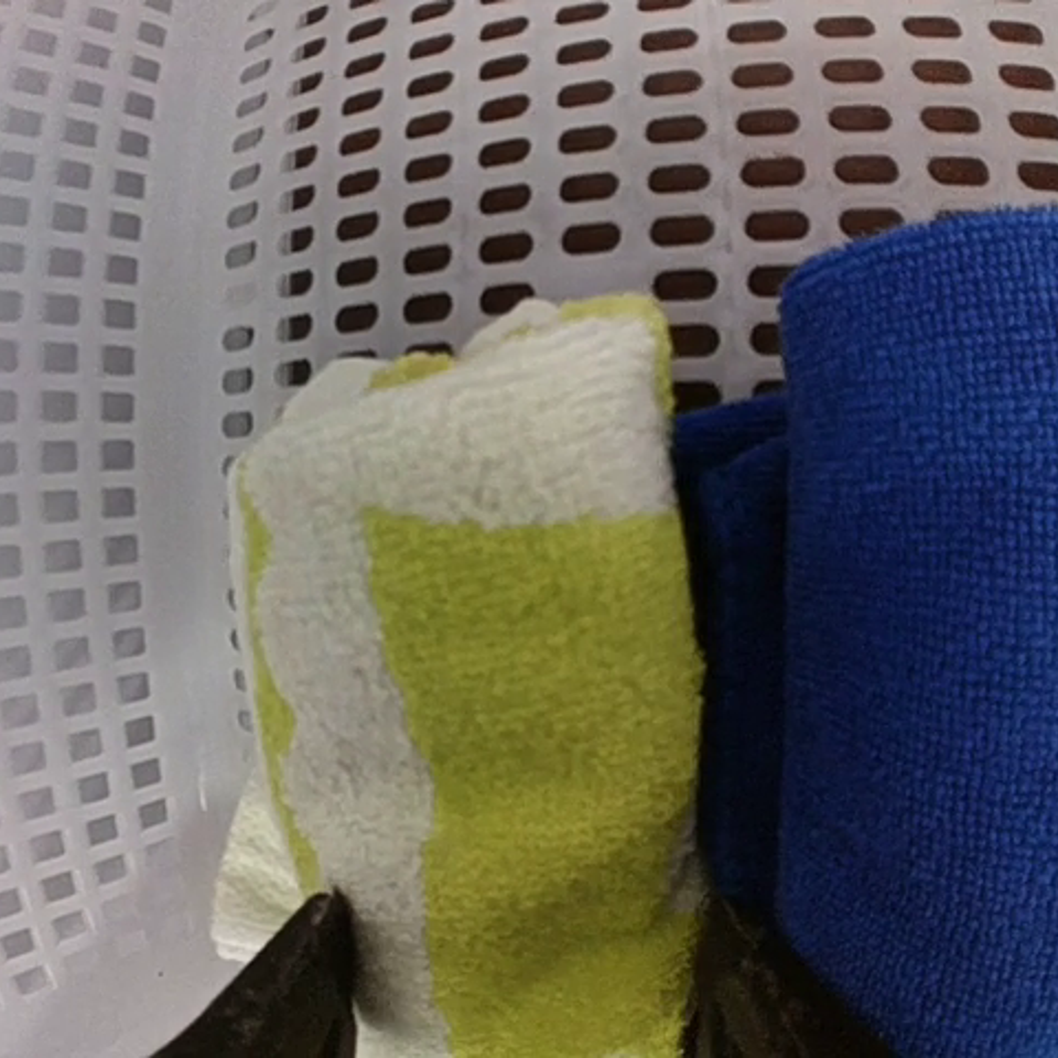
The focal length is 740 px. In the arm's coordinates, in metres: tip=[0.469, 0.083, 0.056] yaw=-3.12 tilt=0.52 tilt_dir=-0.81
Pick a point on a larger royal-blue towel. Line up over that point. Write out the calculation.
Larger royal-blue towel: pixel (986, 618)
Spot straight below the gripper: (526, 935)
Gap right in the picture: about 0.049 m
Gap up in the picture: about 0.050 m
Picture right, in the arm's axes = (cos(yaw), sin(yaw)) = (cos(-3.12), sin(-3.12)) = (-1.000, -0.022)
Picture up, in the arm's axes = (-sin(yaw), cos(yaw)) = (0.022, -1.000)
Move = gap right * picture right + gap up * picture up = 0.049 * (-1.000, -0.022) + 0.050 * (0.022, -1.000) = (-0.048, -0.051) m
Goal = tip + move = (0.469, 0.083) + (-0.048, -0.051) = (0.421, 0.032) m
Distance to move = sqrt((-0.048)^2 + (-0.051)^2) = 0.070 m
Lined up before moving (within 0.02 m)? 0.070 >= 0.02, so no
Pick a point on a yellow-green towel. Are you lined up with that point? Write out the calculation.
Yellow-green towel: pixel (523, 708)
Spot straight below the gripper: (526, 935)
Gap right in the picture: about 0.004 m
Gap up in the picture: about 0.037 m
Picture right, in the arm's axes = (cos(yaw), sin(yaw)) = (cos(-3.12), sin(-3.12)) = (-1.000, -0.022)
Picture up, in the arm's axes = (-sin(yaw), cos(yaw)) = (0.022, -1.000)
Move = gap right * picture right + gap up * picture up = 0.004 * (-1.000, -0.022) + 0.037 * (0.022, -1.000) = (-0.003, -0.037) m
Goal = tip + move = (0.469, 0.083) + (-0.003, -0.037) = (0.466, 0.046) m
Distance to move = sqrt((-0.003)^2 + (-0.037)^2) = 0.037 m
Lined up (within 0.02 m)? 0.037 >= 0.02, so no
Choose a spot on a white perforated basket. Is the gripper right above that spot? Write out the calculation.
White perforated basket: pixel (60, 441)
Spot straight below the gripper: (526, 935)
Gap right in the picture: about -0.106 m
Gap up in the picture: about 0.073 m
Picture right, in the arm's axes = (cos(yaw), sin(yaw)) = (cos(-3.12), sin(-3.12)) = (-1.000, -0.022)
Picture up, in the arm's axes = (-sin(yaw), cos(yaw)) = (0.022, -1.000)
Move = gap right * picture right + gap up * picture up = -0.106 * (-1.000, -0.022) + 0.073 * (0.022, -1.000) = (0.108, -0.071) m
Goal = tip + move = (0.469, 0.083) + (0.108, -0.071) = (0.577, 0.012) m
Distance to move = sqrt(0.108^2 + (-0.071)^2) = 0.129 m
Lined up (within 0.02 m)? 0.129 >= 0.02, so no
